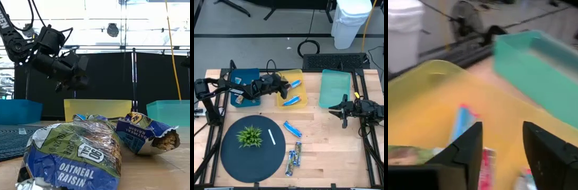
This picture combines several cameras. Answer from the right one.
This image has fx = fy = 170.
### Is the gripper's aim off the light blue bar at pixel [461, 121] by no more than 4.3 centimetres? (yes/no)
No.

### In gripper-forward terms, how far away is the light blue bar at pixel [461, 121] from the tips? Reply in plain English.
The forward distance from the fingertips along the gripper's axis to the light blue bar at pixel [461, 121] is 8.6 centimetres.

